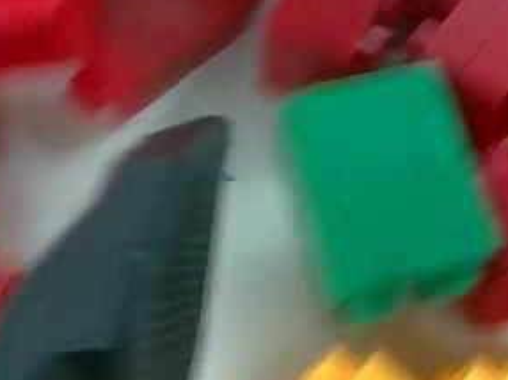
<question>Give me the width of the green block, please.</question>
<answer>Around 3.2 centimeters, I'd say.</answer>
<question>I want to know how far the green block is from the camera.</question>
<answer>Roughly 12.3 centimeters from the viewpoint.</answer>
